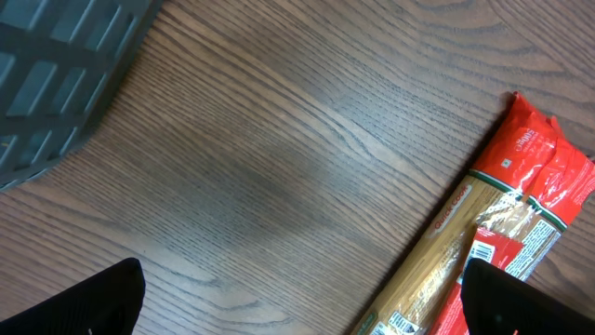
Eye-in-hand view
- Quick sanity check: is the red packet at (x=495, y=247) closer than 4 in to the end effector tips? Answer yes or no.
- No
- Is the pasta package at (x=525, y=187) within a radius of 5 in around the gripper fingertips? Answer yes or no.
- No
